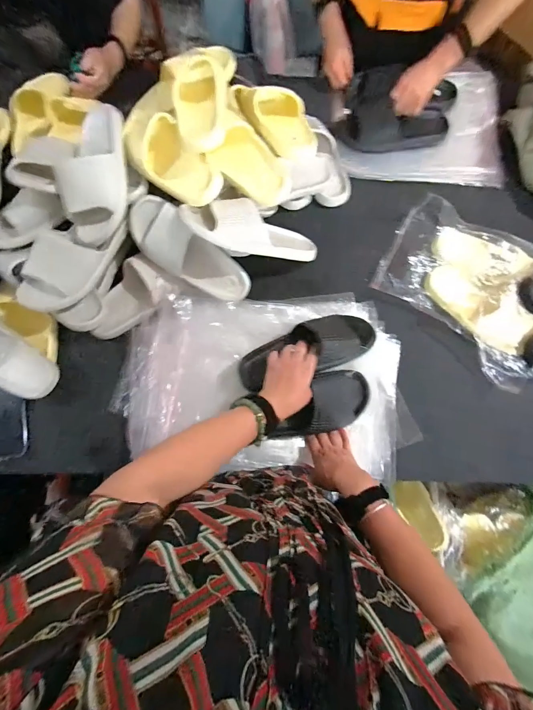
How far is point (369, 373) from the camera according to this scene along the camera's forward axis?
64.3 centimetres

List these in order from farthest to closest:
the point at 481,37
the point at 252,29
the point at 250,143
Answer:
the point at 252,29, the point at 481,37, the point at 250,143

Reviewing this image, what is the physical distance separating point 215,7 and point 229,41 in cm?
9.3

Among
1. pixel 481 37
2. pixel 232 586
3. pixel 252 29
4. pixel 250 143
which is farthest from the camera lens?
pixel 252 29

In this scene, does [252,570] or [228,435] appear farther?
[228,435]

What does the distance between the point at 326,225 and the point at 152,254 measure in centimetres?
40.7

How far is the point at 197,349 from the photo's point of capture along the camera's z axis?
24.01 inches

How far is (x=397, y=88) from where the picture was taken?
0.731 metres

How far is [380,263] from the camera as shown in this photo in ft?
2.368

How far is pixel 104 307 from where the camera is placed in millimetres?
646

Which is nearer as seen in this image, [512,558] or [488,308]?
[488,308]

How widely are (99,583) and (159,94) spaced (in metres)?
0.885

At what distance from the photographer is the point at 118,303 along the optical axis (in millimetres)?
655

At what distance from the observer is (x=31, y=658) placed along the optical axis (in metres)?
0.157

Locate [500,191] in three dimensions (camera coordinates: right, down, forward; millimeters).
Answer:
(546, -383, 738)

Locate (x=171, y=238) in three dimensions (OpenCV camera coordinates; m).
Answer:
(-0.184, -0.226, 0.612)

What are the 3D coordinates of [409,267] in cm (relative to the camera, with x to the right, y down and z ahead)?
(31.5, -19.3, 69.4)

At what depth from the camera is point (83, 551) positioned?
225mm

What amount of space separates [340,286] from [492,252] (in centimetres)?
30.7

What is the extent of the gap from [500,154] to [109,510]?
104.7cm

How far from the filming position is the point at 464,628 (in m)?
0.354

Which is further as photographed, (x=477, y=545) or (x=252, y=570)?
(x=477, y=545)

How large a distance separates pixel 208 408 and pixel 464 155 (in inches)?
34.21
